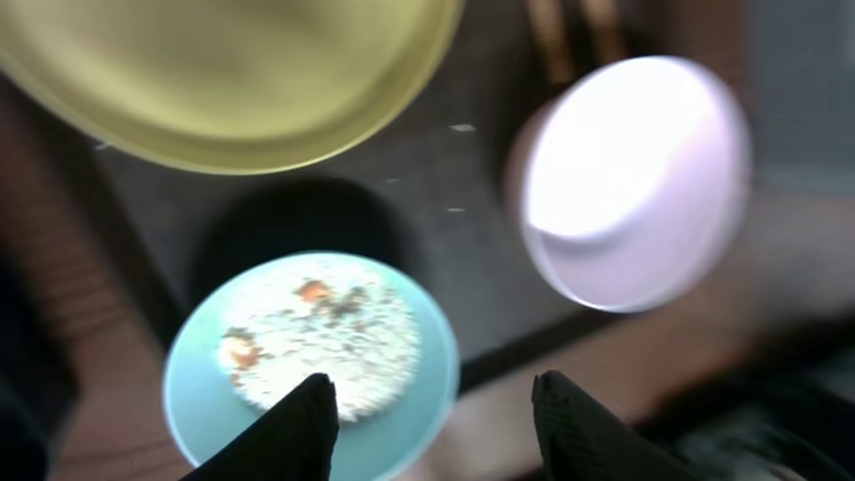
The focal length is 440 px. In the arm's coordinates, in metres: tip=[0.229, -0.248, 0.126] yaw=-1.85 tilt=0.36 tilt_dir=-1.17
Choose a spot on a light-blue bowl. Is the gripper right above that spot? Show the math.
Light-blue bowl: pixel (381, 442)
Where the gripper would land: (356, 248)
Gap right in the picture ≈ 0.005 m
Gap up in the picture ≈ -0.095 m
Picture right, in the arm's axes = (cos(yaw), sin(yaw)) = (cos(-1.85), sin(-1.85)) = (-0.276, -0.961)
Picture up, in the arm's axes = (-sin(yaw), cos(yaw)) = (0.961, -0.276)
Move = gap right × picture right + gap up × picture up = 0.005 × (-0.276, -0.961) + (-0.095) × (0.961, -0.276) = (-0.093, 0.021) m
New position = tip + move = (0.229, -0.248) + (-0.093, 0.021) = (0.136, -0.227) m
Distance to move = √((-0.093)² + 0.021²) = 0.095 m
Lined up (within 0.02 m)? 0.095 ≥ 0.02, so no
